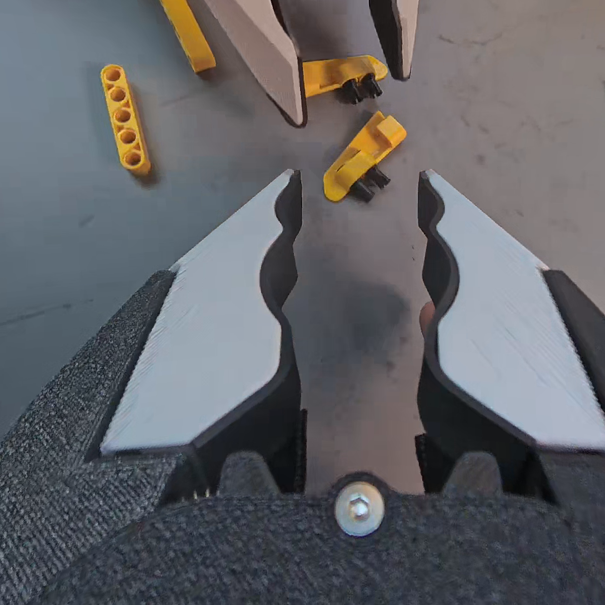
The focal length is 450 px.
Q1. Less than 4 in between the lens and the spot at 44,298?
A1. nope

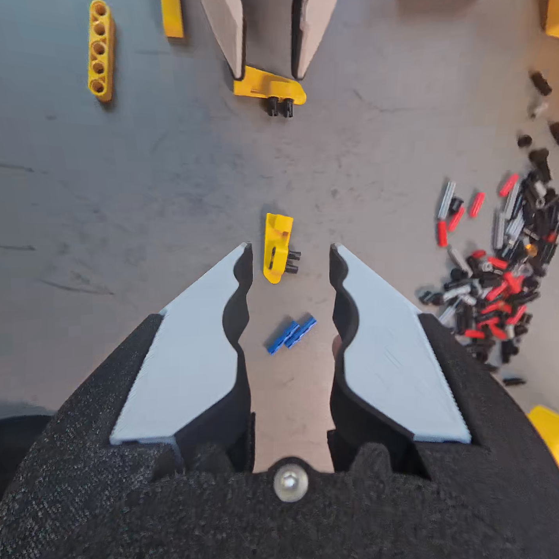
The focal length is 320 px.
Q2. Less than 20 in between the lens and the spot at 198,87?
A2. yep

